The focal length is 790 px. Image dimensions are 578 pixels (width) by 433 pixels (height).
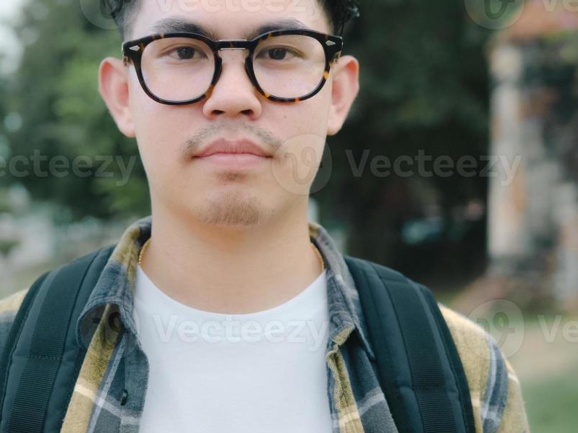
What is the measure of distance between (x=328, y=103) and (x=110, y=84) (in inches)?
22.8

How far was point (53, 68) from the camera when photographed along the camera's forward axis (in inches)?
716

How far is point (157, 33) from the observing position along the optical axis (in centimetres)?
179

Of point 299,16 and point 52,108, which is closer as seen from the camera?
point 299,16

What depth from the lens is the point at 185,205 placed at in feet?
5.80

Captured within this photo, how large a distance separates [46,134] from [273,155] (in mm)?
18351

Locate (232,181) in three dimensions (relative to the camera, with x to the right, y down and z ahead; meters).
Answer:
(-0.13, -0.08, 1.74)

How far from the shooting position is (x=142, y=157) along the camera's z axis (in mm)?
1853

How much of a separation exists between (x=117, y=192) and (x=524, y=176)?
5.47m

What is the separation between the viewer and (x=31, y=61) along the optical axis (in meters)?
19.8

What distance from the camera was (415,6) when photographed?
13.0 m

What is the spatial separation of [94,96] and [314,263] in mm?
8962

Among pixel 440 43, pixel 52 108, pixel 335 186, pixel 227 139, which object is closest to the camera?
pixel 227 139

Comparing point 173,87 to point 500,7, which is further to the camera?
point 500,7

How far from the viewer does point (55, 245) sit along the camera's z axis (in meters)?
30.8

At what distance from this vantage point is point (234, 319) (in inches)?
72.2

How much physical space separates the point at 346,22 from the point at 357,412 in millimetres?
1040

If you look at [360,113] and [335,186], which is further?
[335,186]

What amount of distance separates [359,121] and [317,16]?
40.2 ft

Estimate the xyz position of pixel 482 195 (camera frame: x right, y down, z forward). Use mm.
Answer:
(4020, -447, 16527)

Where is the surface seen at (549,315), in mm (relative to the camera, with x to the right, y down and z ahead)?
(3232, 1225, 9978)

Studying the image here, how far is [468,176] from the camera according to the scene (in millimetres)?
16121

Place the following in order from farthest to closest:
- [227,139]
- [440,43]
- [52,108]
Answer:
[52,108] → [440,43] → [227,139]
